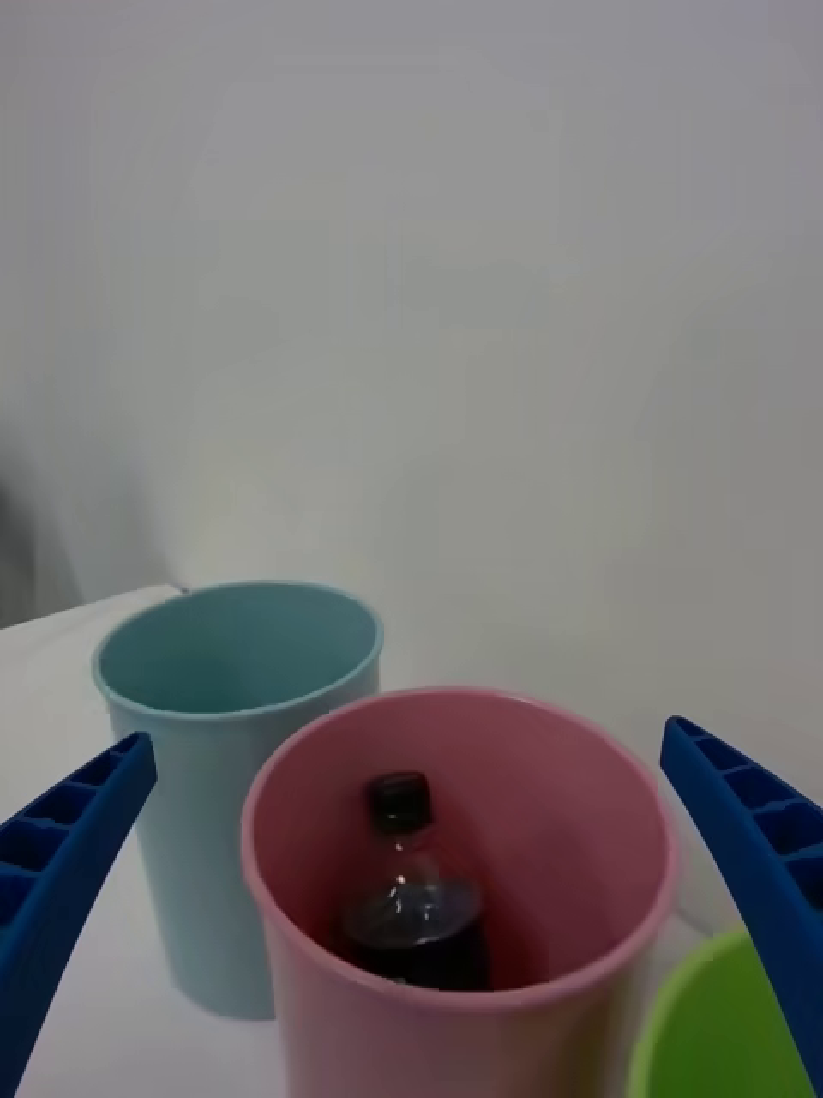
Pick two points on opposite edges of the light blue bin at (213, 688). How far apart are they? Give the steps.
Real span ≈ 21.5 cm
Edges: (157, 915), (265, 582)
Span in pixels = sqrt((265 - 157)^2 + (915 - 582)^2) = 350 px
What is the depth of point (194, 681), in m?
0.46
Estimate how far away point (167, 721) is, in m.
0.32
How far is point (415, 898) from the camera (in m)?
0.32
